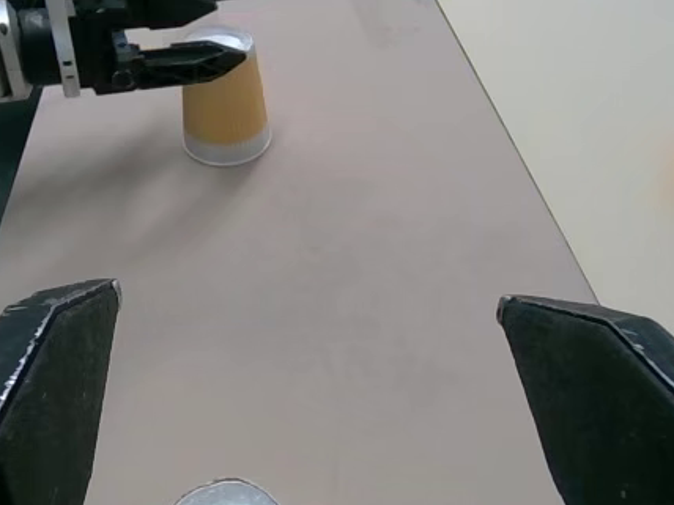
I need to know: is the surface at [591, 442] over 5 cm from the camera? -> yes
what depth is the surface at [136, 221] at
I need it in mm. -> From the viewpoint of this photo, the surface at [136, 221] is 417 mm away.
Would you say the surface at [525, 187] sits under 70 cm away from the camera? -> yes
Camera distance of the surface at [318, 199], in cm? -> Measured from the camera, the surface at [318, 199] is 44.7 cm away.
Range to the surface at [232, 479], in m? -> Relative to the camera, the surface at [232, 479] sits at a depth of 0.298 m.
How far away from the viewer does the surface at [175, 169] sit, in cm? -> Seen from the camera, the surface at [175, 169] lies at a depth of 45.9 cm.
